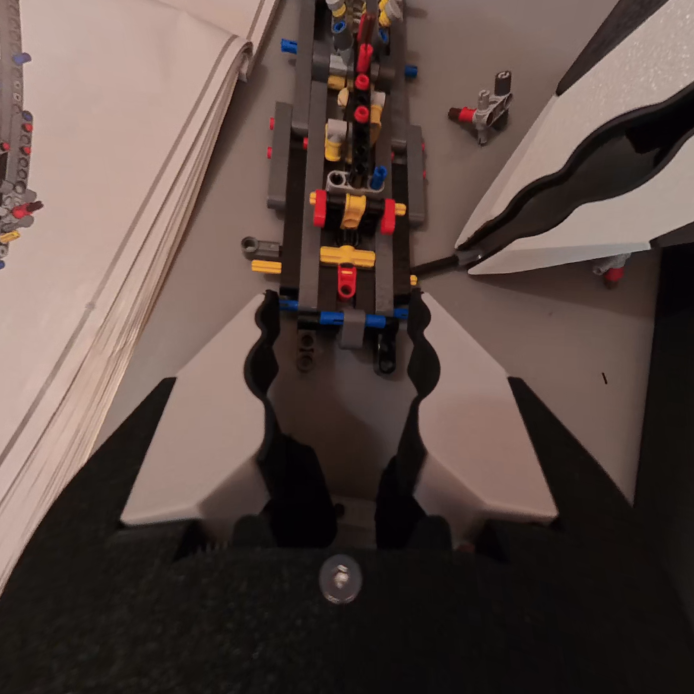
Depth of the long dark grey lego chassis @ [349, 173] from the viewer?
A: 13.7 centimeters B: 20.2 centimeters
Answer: A
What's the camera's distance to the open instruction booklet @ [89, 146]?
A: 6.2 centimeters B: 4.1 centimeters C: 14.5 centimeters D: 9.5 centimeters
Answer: C
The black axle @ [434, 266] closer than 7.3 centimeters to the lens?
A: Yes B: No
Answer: B
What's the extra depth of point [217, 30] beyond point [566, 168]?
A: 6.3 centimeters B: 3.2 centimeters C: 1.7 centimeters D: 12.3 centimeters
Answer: B
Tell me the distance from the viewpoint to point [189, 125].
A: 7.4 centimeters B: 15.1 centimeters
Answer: B
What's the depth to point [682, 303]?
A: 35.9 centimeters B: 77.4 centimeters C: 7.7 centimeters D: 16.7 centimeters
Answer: D
